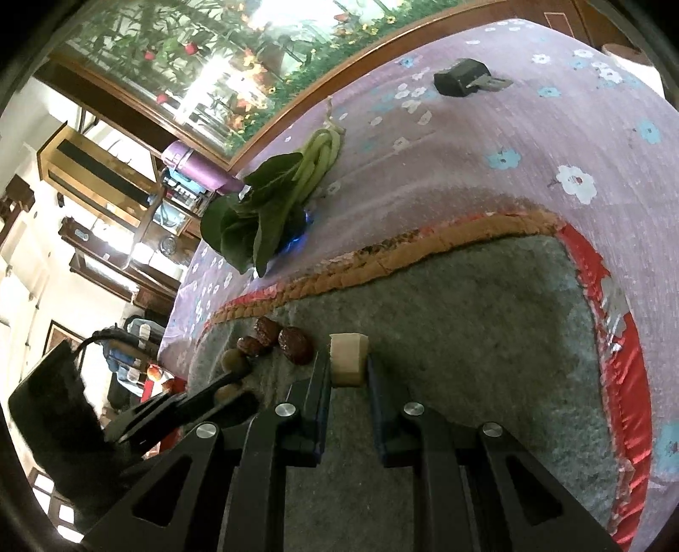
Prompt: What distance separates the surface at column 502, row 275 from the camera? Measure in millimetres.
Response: approx. 95 millimeters

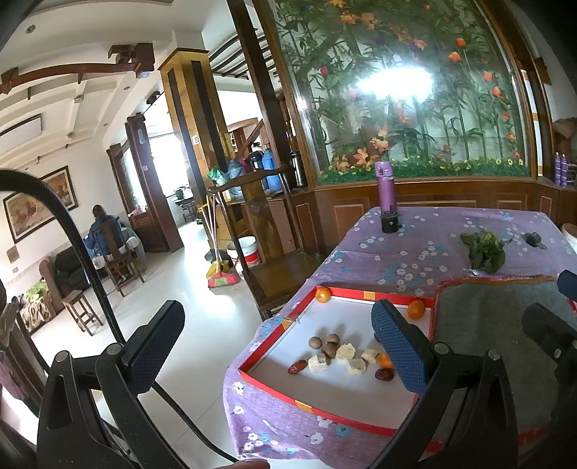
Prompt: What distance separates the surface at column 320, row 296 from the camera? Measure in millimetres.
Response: approx. 449 millimeters

